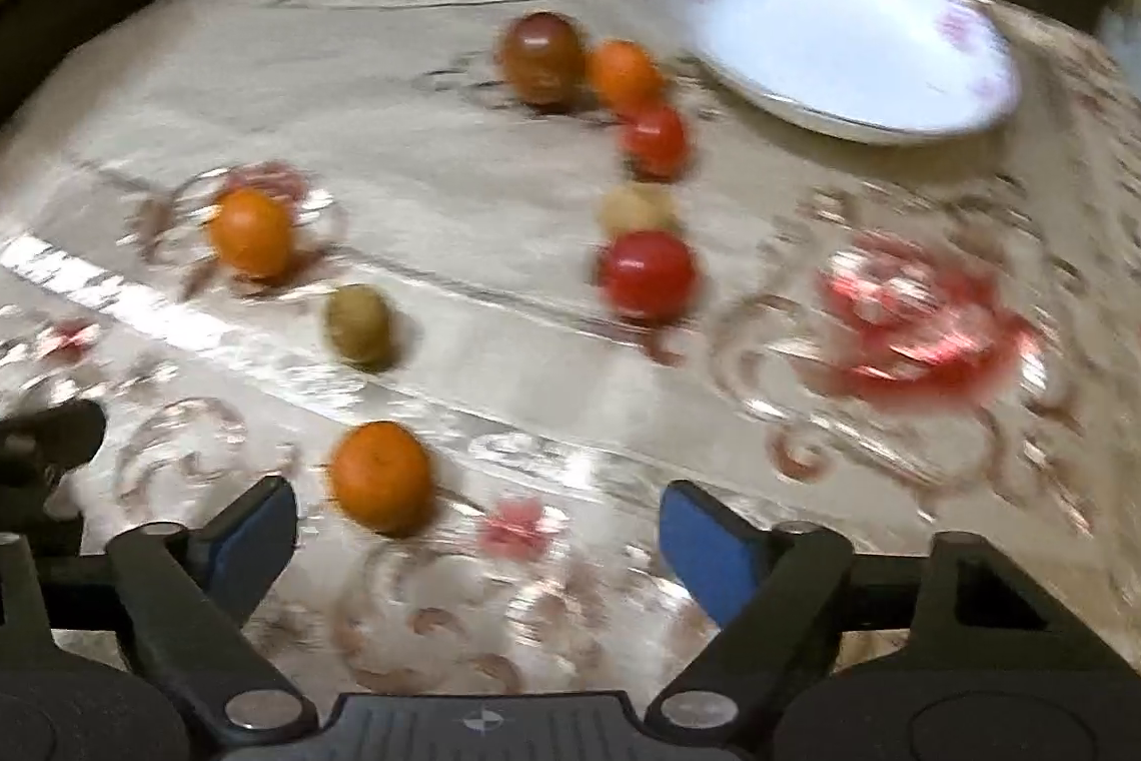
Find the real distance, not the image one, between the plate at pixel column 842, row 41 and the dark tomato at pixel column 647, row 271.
about 21.3 cm
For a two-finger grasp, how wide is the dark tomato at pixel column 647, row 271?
about 3.2 cm
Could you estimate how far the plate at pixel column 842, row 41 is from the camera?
about 34.0 cm
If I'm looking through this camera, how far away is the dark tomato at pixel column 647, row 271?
about 23.7 cm
